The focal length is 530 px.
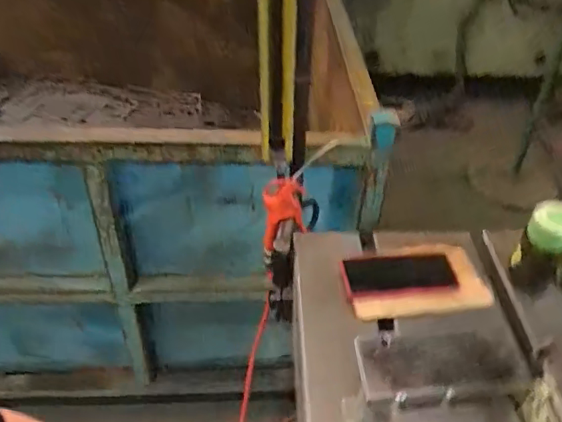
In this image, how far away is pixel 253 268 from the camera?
130.0 cm

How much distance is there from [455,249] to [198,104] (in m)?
1.451

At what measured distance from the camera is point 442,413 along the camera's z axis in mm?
531

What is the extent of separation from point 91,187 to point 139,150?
0.131 meters

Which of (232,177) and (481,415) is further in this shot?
(232,177)

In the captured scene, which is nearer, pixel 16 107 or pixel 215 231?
pixel 215 231

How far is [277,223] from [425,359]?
40.7 centimetres

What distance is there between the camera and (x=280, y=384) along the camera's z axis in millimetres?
1646

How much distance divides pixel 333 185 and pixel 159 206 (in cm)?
40.0

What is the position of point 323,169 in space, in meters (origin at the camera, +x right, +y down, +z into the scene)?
(0.086, -0.083, 1.074)

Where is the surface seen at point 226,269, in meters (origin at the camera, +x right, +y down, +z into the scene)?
(-0.135, 0.144, 1.316)

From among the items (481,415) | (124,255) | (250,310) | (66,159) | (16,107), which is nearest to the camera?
(481,415)

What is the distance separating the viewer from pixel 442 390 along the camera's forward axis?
1.682 ft

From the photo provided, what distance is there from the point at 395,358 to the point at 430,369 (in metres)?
0.036

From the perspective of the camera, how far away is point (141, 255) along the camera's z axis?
131.0cm

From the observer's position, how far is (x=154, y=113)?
1947 mm

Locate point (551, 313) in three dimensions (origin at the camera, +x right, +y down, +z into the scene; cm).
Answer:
(39.2, 14.9, 77.5)

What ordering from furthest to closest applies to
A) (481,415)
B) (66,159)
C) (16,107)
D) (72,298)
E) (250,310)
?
(16,107), (250,310), (72,298), (66,159), (481,415)

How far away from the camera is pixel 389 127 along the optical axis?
101.0cm

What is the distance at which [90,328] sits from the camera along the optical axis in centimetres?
144.9

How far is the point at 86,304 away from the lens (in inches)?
54.12

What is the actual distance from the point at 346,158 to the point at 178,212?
16.38 inches

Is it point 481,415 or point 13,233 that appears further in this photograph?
point 13,233
